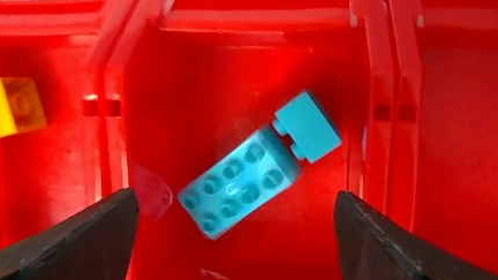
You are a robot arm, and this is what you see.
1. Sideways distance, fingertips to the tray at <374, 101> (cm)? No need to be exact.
right 5 centimetres
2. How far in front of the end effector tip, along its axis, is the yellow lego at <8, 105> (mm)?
approx. 93 millimetres
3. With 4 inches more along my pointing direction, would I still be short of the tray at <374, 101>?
no
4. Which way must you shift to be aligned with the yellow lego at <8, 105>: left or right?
left
